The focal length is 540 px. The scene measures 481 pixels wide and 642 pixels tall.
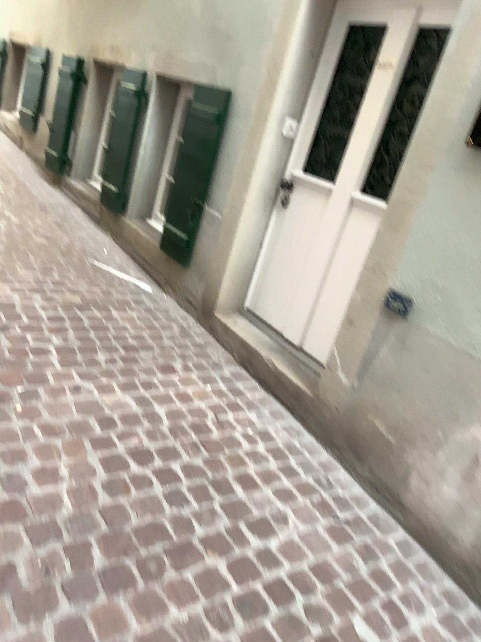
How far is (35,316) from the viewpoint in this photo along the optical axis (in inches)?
103

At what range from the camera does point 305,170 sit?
284 cm

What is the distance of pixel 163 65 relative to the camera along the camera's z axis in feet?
12.0

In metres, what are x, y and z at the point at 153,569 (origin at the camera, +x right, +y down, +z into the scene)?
(-0.25, 0.72, 1.52)

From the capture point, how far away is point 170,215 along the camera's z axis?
3.36m

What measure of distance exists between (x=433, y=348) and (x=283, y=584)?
0.96 metres

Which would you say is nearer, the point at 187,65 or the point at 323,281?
the point at 323,281

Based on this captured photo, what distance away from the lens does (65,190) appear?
458 cm

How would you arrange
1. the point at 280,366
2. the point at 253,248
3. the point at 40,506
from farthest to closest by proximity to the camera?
the point at 253,248, the point at 280,366, the point at 40,506

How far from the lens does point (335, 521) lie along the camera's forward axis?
1.96m

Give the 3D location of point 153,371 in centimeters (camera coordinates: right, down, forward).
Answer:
(-41, 27, 252)

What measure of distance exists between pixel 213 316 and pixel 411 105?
1.52 meters

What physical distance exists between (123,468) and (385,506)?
1.02 m

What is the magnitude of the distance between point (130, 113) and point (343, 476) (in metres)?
3.11

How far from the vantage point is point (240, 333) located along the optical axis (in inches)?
114

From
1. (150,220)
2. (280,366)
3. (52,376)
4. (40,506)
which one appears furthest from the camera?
(150,220)

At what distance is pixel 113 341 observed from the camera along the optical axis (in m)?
2.65

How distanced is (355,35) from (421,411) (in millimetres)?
1810

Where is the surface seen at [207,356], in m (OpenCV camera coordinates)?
(-0.17, 0.22, 2.83)

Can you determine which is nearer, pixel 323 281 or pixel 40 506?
pixel 40 506

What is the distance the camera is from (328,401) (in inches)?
93.0

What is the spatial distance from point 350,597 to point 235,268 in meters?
1.83

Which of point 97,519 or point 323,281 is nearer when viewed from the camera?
point 97,519
